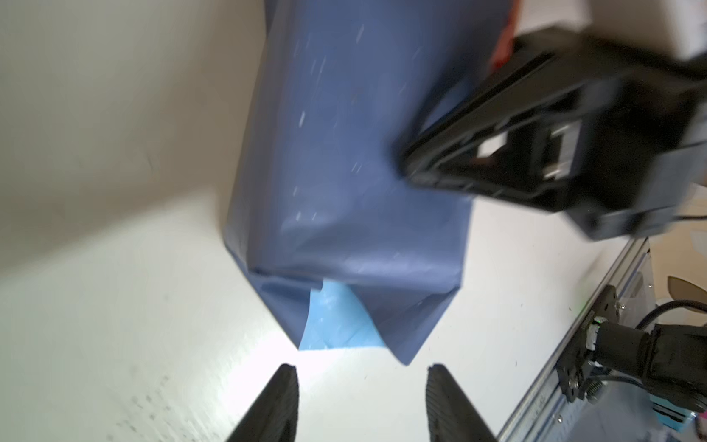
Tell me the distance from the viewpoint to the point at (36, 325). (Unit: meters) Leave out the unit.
0.138
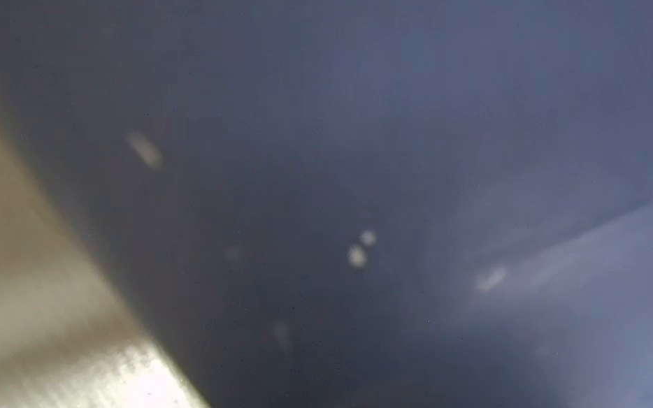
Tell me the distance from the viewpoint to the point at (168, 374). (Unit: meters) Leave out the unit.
0.117
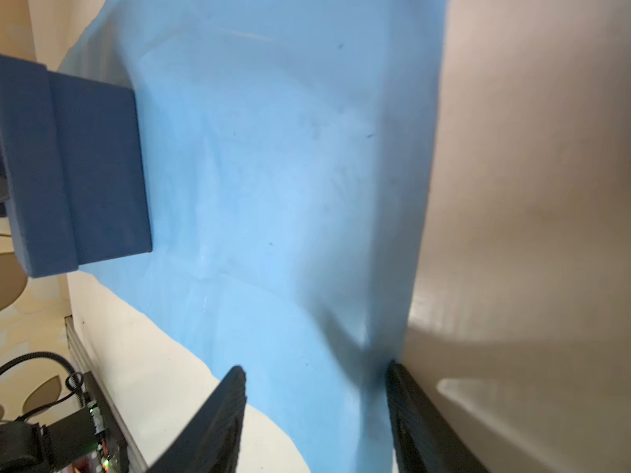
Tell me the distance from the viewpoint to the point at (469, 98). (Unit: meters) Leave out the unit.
0.068
